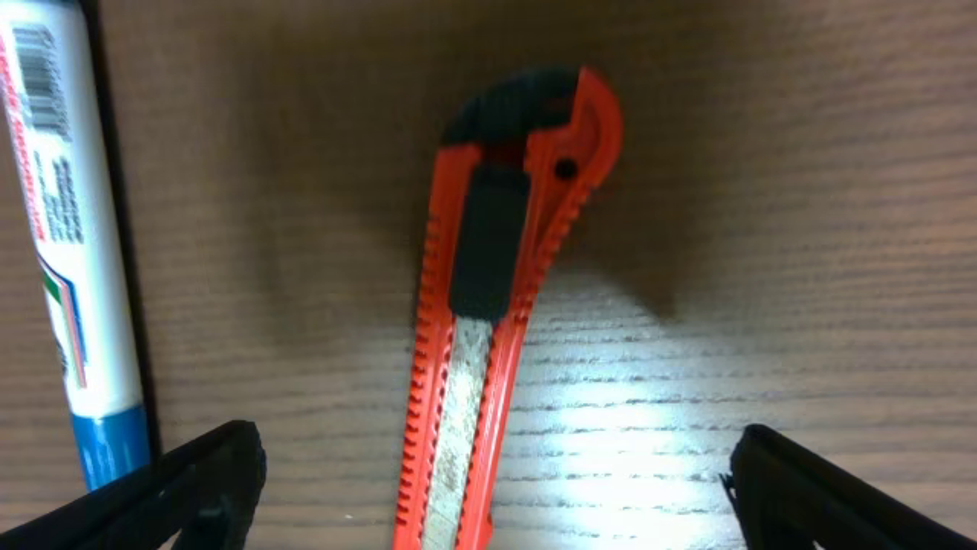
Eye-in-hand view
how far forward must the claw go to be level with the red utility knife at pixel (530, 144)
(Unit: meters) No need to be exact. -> 0.03 meters
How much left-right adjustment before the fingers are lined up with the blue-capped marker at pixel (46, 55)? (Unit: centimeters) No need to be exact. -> 9 centimeters left
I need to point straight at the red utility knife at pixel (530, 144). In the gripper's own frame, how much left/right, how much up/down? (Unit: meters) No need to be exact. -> 0.01 meters right, 0.05 meters up
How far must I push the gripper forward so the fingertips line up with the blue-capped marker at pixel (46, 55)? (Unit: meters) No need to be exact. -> 0.04 meters
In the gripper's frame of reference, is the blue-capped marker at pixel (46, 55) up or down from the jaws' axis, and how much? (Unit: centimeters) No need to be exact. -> 7 centimeters up
